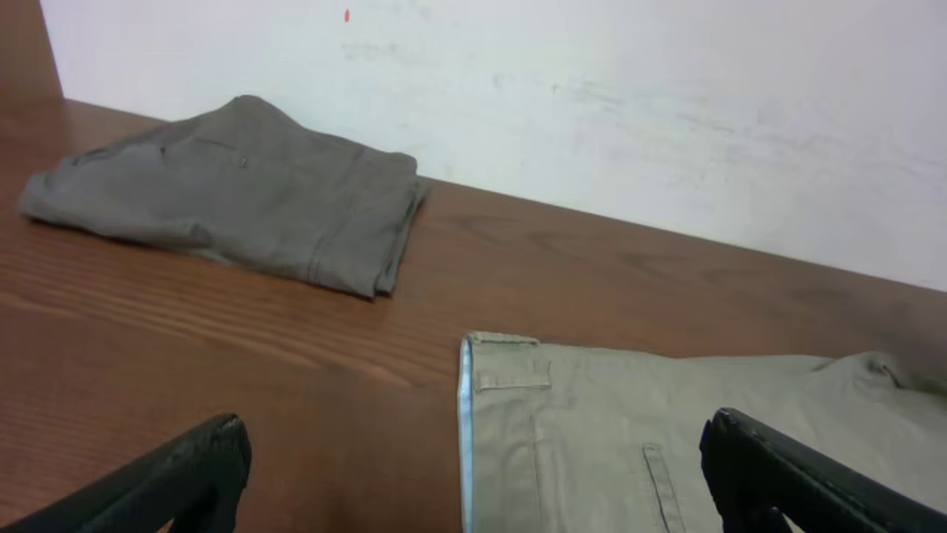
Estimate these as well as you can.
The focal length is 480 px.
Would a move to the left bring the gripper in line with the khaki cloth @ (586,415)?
Nope
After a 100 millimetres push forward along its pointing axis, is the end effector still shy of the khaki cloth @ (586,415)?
Yep
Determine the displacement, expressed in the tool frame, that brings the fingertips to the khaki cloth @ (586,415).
Right: 75 millimetres, down: 162 millimetres, forward: 179 millimetres
